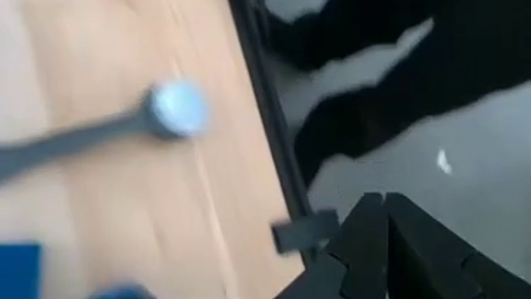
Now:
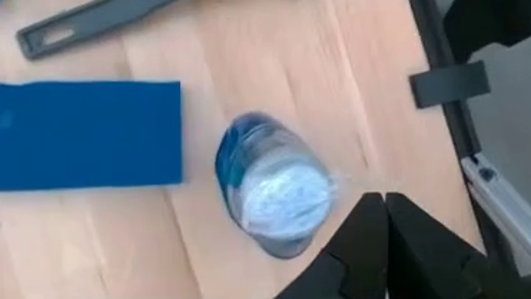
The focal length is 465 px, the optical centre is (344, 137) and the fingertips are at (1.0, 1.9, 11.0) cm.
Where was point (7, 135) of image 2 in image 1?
out of view
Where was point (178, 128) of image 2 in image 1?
[34, 291]
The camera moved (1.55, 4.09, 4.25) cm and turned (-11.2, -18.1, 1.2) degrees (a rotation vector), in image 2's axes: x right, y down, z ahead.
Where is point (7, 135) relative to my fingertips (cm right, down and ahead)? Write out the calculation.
In image 1: out of view, so can't triangulate
Depth by eye ≈ 25.8 cm
Right of the camera ≈ -18.9 cm
Down from the camera ≈ -0.1 cm
Offset = (right, down, depth) − fingertips = (-18.9, -0.1, 25.8) − (1.0, 1.9, 11.0) = (-19.9, -2.0, 14.8) cm
Between the fingers? no
